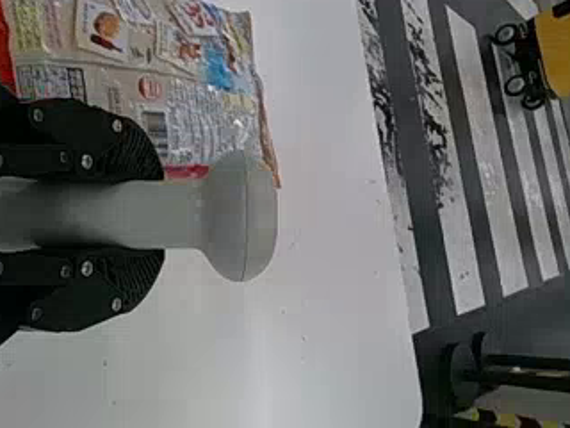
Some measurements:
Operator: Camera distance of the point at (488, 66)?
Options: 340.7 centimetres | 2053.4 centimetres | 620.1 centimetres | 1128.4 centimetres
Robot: 340.7 centimetres
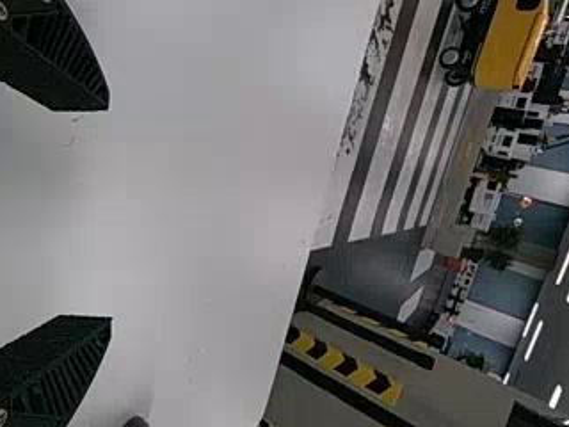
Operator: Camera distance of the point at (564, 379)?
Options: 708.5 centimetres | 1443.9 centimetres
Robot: 708.5 centimetres
